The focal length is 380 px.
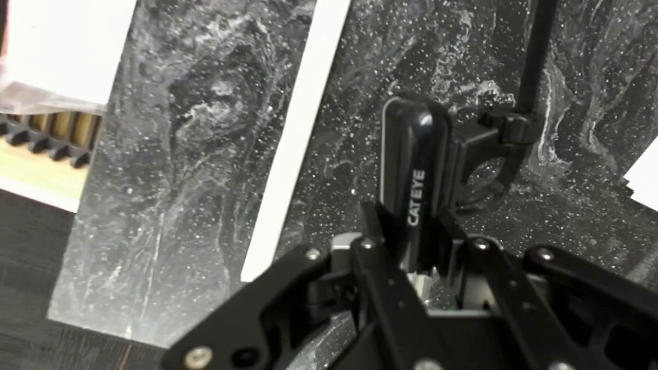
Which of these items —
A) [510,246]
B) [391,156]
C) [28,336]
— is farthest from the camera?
[28,336]

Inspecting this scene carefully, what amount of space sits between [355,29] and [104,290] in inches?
10.31

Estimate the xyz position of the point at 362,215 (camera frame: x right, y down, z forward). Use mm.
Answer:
(12, 12, 153)

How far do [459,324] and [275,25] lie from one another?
7.73 inches

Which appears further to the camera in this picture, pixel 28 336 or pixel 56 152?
pixel 28 336

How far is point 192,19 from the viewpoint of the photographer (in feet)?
0.719

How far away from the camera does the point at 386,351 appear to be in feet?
0.249

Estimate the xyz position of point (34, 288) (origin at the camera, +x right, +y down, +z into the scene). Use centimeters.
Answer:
(-97.0, 33.2, 123.2)

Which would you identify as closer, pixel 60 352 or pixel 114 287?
pixel 114 287

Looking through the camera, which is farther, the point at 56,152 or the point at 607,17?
the point at 56,152

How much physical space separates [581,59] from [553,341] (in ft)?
0.801

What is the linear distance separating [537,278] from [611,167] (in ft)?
0.761

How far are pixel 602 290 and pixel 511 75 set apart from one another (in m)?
0.186

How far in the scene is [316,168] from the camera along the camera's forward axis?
0.869 ft

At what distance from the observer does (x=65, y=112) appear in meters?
0.367

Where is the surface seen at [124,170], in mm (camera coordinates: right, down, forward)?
(-138, -11, 251)

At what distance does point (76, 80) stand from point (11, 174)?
0.093 m

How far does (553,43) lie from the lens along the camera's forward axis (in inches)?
9.65

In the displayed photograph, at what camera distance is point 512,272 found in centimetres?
10.4

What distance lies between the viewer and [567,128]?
27.2 cm

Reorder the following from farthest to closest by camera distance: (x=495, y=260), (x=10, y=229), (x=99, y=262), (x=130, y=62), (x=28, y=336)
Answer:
(x=28, y=336) > (x=10, y=229) > (x=99, y=262) > (x=130, y=62) > (x=495, y=260)

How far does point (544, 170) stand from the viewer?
28.4 centimetres

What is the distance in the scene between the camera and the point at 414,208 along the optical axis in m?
0.138
